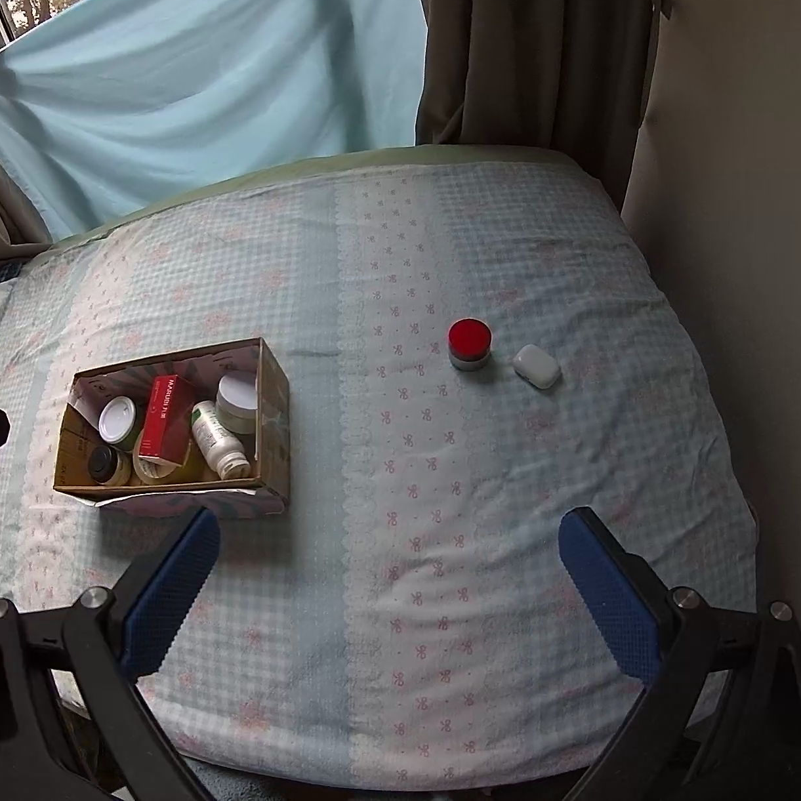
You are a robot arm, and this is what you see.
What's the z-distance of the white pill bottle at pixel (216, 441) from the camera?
roughly 43.9 cm
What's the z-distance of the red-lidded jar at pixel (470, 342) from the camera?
roughly 47.4 cm
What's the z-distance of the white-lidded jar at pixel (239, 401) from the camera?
roughly 43.9 cm
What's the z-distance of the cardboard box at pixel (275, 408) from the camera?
roughly 44.8 cm
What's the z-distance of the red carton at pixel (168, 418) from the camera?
roughly 42.3 cm
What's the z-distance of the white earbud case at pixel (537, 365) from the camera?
roughly 47.2 cm
